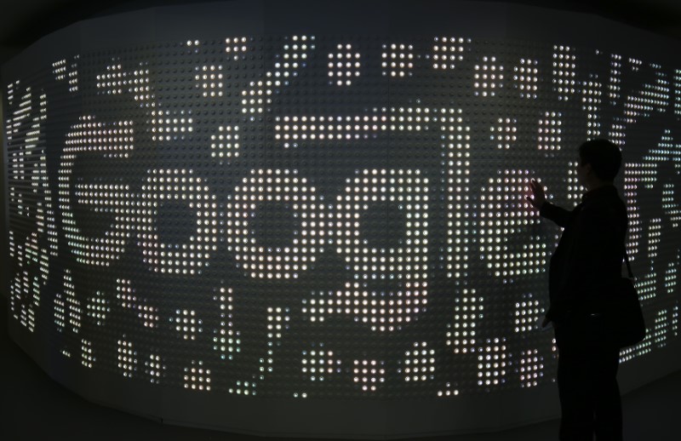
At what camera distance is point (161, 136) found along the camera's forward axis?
140 inches

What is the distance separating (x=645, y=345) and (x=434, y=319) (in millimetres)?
2190

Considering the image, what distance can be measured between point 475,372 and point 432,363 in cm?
33

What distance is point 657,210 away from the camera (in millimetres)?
4344

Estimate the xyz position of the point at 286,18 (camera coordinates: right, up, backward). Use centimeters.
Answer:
(-36, 134, -331)

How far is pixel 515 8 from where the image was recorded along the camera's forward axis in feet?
11.3

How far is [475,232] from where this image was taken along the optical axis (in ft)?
11.4

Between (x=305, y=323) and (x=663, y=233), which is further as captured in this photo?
(x=663, y=233)

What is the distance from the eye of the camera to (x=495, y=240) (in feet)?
11.5

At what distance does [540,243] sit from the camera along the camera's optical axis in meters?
3.64

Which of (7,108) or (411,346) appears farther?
(7,108)

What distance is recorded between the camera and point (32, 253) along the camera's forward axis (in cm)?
481

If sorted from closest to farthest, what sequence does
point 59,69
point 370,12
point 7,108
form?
1. point 370,12
2. point 59,69
3. point 7,108

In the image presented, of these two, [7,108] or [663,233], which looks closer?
[663,233]

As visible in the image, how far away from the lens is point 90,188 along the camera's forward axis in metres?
3.92

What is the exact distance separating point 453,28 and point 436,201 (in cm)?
116

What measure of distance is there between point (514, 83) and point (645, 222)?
1835 mm

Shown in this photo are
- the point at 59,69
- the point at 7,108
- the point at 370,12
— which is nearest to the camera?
the point at 370,12

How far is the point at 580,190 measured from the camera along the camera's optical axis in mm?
3740

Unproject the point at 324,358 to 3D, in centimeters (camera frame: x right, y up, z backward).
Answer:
(-11, -94, -340)

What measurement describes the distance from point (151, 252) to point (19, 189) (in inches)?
96.6

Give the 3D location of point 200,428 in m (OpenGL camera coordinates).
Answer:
(-1.01, -1.50, -3.61)

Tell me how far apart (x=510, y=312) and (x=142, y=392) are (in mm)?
2784
